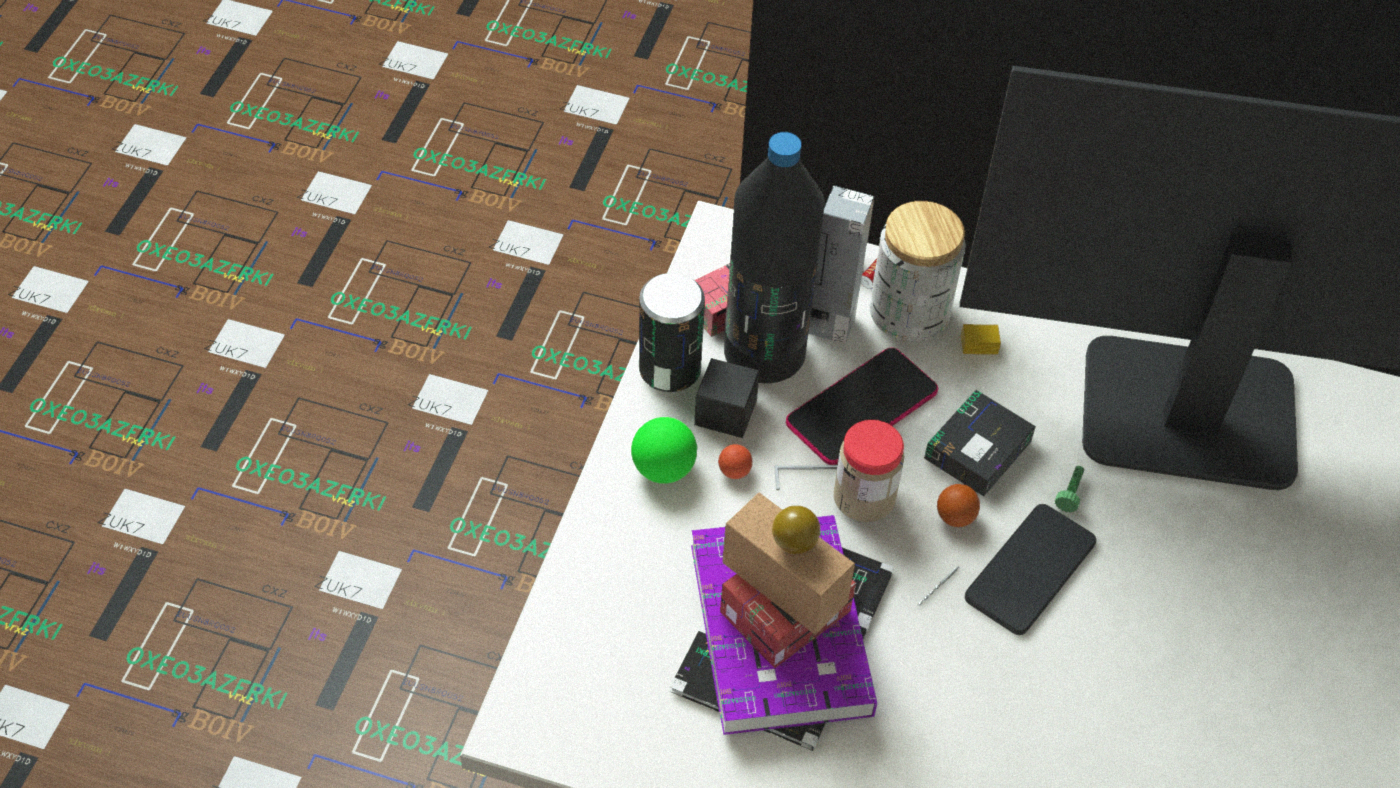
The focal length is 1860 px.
The segment joining pixel 318,116 and the jar at 917,271 has a length of 1.8 meters.
Of the two, pixel 873,235 and the hex key at 798,467, the one nearest the camera is the hex key at 798,467.
The ball at 958,505 has a depth from the camera of 1.8 meters.
